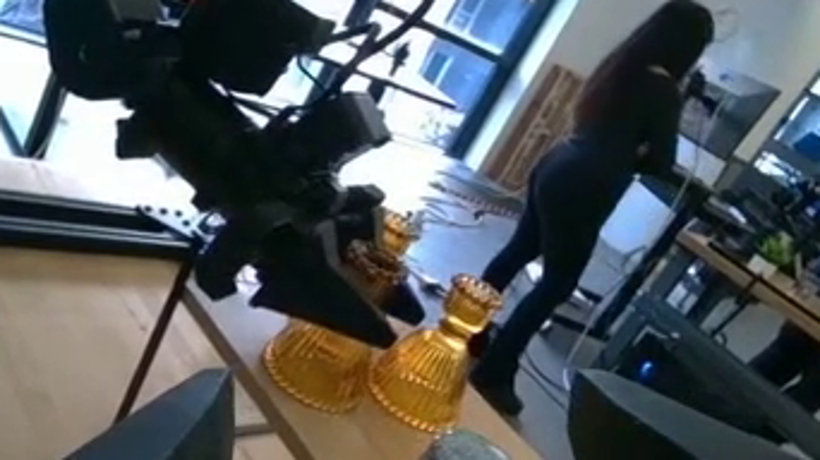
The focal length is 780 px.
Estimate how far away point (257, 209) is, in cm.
39.7
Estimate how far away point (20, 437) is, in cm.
53.5
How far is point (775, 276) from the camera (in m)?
3.04
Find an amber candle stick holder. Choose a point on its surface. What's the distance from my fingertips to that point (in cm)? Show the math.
Where the fingertips would meet: at (419, 399), depth ~ 10.9 cm
Amber candle stick holder: at (420, 367), depth ~ 50.3 cm
Forward = object depth - fingertip depth = 50.3 - 10.9 = 39.4 cm
Right of the fingertips ~ 3.9 cm
Down from the fingertips ~ 4.7 cm
Total distance = sqrt(forward**2 + right**2 + down**2) = sqrt(39.4**2 + 3.9**2 + 4.7**2) = 39.9 cm
